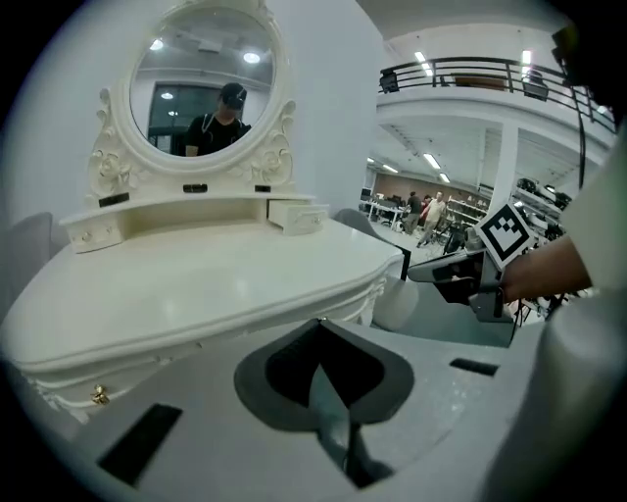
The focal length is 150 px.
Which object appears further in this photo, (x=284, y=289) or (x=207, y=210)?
(x=207, y=210)

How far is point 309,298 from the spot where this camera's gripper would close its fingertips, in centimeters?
8.9

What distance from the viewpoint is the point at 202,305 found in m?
0.143

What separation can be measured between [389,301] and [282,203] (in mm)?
653

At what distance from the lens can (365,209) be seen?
5.434m

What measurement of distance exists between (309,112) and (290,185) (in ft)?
0.995

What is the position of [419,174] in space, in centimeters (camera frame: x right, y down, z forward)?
(377.2, -266.5, 439.6)

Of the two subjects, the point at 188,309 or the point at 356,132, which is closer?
the point at 188,309

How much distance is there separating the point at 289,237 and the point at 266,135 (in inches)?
13.83

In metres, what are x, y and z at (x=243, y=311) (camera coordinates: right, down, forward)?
(-0.083, 0.073, 0.152)

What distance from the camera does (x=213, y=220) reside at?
0.402 m

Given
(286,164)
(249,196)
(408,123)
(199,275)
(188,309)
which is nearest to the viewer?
(188,309)

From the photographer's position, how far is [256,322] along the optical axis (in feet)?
0.518

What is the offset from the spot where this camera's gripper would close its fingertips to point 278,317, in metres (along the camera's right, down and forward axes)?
(-0.055, 0.036, 0.065)

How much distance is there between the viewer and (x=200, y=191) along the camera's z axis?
300 mm

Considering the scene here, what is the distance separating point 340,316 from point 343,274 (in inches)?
3.20

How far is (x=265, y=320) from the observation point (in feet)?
0.540

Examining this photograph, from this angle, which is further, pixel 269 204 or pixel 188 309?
pixel 269 204

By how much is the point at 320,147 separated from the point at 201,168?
45.6cm

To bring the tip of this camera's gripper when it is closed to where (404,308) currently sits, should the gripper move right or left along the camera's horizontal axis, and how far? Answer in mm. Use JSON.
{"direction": "right", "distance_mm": 417}

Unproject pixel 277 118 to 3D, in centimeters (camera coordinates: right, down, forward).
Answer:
(-12.5, -42.6, 38.7)

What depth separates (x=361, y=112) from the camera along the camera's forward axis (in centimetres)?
58.9

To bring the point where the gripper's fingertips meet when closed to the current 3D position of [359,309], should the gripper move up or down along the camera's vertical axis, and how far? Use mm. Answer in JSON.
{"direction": "down", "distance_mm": 75}

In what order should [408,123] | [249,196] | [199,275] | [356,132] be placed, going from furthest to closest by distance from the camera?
1. [408,123]
2. [356,132]
3. [249,196]
4. [199,275]

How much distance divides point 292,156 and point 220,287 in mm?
504

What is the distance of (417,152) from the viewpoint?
3239 mm

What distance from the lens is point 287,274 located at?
229mm
